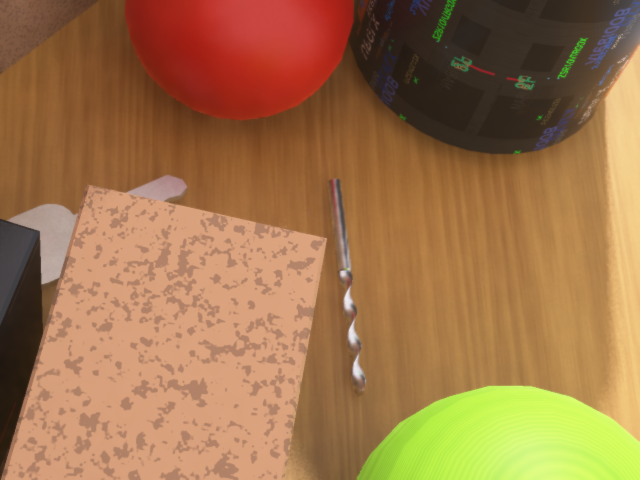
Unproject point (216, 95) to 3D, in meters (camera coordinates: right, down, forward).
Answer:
(-0.027, -0.037, 0.336)

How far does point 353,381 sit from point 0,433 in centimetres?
9.1

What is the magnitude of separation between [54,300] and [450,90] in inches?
5.29

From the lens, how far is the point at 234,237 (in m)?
0.28

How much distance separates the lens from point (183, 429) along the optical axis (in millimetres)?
256

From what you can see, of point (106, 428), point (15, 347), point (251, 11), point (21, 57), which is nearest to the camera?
point (106, 428)

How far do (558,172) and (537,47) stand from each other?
62 mm

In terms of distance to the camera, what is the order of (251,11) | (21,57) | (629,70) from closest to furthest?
(251,11) < (21,57) < (629,70)

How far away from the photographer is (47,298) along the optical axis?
1.090 feet

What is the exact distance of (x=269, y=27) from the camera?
324 millimetres

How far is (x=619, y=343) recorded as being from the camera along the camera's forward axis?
356 millimetres

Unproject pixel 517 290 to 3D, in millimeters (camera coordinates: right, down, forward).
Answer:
(55, 14, 358)

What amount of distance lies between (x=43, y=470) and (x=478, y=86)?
160 millimetres

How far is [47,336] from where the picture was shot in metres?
0.26

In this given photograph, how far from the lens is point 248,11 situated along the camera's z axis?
1.055ft

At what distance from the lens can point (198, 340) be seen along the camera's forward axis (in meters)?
0.27

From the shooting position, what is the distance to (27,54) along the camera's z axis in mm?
366

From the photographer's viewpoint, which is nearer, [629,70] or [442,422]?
[442,422]

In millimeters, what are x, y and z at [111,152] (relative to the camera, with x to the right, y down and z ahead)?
(-57, -24, 356)

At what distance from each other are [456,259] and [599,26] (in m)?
0.08

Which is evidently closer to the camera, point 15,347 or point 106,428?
point 106,428

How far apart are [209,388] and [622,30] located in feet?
0.47
